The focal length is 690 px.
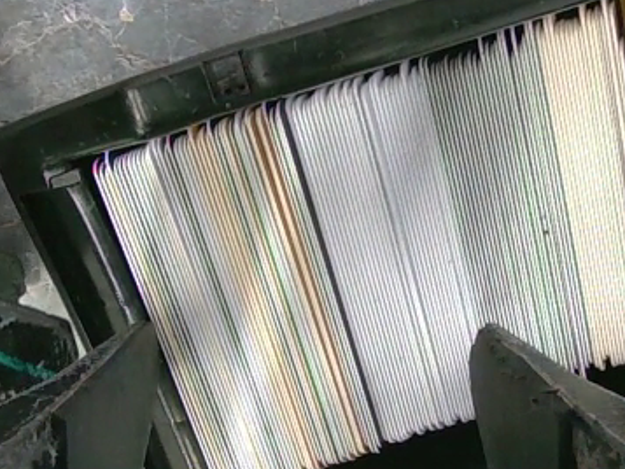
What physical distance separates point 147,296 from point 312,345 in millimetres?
39

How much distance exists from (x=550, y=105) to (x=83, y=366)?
11.1cm

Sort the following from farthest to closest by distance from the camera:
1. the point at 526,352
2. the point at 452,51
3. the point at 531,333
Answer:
the point at 531,333 → the point at 452,51 → the point at 526,352

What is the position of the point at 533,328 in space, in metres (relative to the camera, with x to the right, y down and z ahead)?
(0.056, 0.024, 0.171)

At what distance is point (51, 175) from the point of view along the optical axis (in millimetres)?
140

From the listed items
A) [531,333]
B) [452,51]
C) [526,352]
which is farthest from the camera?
[531,333]

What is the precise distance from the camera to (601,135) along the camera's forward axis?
6.18 inches

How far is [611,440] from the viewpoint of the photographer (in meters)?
0.082

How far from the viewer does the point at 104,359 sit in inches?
4.75

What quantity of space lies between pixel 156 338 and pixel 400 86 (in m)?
0.076

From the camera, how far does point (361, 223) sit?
0.504 feet

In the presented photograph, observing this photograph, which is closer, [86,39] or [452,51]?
[452,51]

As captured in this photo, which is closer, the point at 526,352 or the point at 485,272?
the point at 526,352

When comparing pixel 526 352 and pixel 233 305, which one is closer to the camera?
pixel 526 352

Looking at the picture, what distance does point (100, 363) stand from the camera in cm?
12.0

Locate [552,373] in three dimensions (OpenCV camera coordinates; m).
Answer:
(0.039, 0.023, 0.110)

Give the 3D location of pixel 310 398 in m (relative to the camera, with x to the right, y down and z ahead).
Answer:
(0.000, 0.039, 0.163)

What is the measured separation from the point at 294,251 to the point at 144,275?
0.033 m

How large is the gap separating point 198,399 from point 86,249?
0.143 ft

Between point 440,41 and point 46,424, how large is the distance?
9.1cm

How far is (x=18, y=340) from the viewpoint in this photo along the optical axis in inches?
5.42

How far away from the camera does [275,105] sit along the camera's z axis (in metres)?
0.140

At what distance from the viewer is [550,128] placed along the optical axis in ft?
0.507
